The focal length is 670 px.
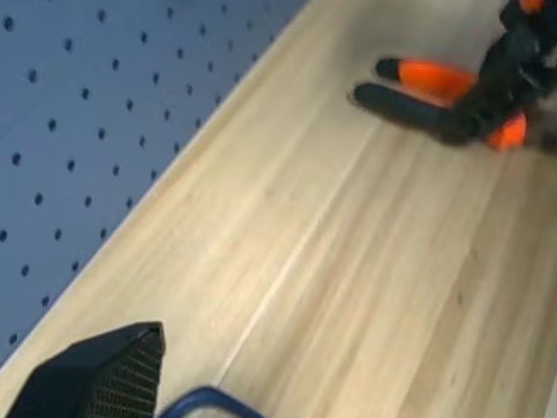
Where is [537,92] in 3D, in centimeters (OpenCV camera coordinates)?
(12.3, -5.5, 32.1)

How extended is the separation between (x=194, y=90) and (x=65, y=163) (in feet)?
0.328

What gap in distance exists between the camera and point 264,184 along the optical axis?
0.369m

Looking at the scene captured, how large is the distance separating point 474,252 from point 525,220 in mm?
36

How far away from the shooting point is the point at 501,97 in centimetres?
33.6

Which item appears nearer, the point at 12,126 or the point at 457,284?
the point at 12,126

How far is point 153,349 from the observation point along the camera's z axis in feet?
0.340

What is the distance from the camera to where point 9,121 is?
0.278m

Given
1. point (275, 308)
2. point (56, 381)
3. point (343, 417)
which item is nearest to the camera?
point (56, 381)

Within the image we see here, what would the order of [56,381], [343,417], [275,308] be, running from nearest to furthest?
[56,381], [343,417], [275,308]

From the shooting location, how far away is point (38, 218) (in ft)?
0.997

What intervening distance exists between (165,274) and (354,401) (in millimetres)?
113

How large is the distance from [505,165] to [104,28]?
0.217m

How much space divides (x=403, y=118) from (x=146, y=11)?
0.152 m

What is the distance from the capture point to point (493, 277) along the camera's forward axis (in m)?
0.319

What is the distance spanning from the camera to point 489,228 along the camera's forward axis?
0.339 meters

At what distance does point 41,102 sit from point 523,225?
23.5cm

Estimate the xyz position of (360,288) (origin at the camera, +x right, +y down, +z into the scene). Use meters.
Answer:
(0.040, 0.038, 0.321)

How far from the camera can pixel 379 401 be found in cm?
28.2

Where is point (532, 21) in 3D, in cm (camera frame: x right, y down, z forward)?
(11.3, -8.4, 30.3)

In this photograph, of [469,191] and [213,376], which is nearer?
[213,376]

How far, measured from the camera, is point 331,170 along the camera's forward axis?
37.3cm

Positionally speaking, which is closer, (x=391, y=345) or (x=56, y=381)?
(x=56, y=381)
